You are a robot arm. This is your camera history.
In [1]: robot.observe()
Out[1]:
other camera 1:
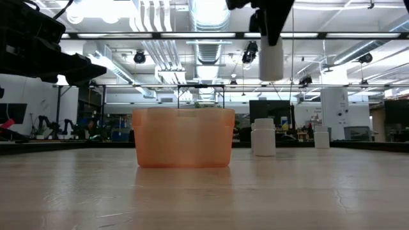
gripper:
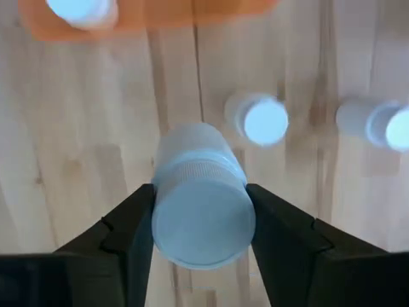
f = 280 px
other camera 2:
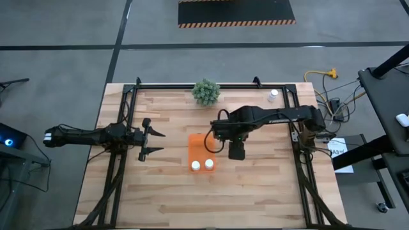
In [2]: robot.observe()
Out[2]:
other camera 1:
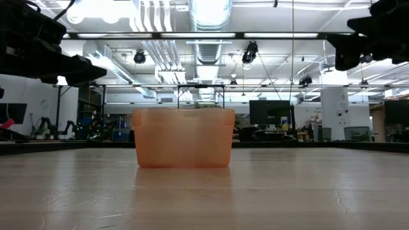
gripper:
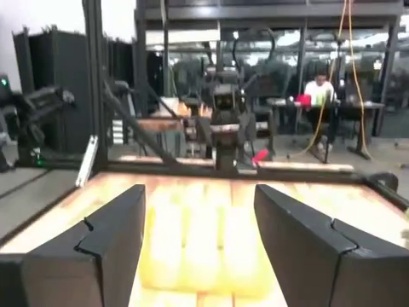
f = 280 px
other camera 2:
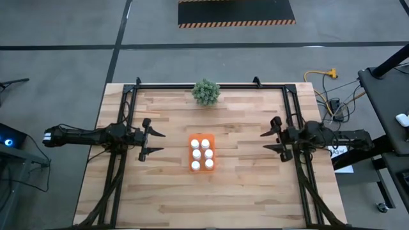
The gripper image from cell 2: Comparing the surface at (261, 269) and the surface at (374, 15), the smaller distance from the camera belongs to the surface at (261, 269).
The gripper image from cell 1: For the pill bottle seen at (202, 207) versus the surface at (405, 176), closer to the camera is the pill bottle seen at (202, 207).
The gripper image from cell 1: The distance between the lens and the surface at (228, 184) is 9.0cm.
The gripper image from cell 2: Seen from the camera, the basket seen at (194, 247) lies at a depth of 33.8cm.
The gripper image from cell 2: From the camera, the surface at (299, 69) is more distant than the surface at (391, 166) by 105.4cm.
